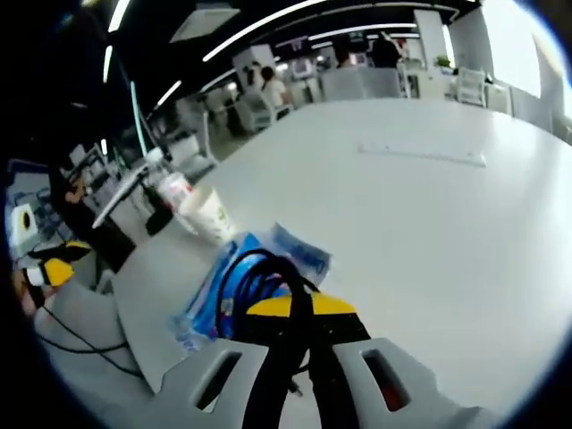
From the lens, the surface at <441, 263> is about sixteen centimetres away.
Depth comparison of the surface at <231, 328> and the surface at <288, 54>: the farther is the surface at <288, 54>.
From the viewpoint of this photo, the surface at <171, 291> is twenty-four centimetres away.
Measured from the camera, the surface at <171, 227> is thirty-nine centimetres away.
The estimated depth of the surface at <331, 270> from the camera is twenty centimetres.
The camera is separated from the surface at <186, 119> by three hundred sixty-one centimetres.
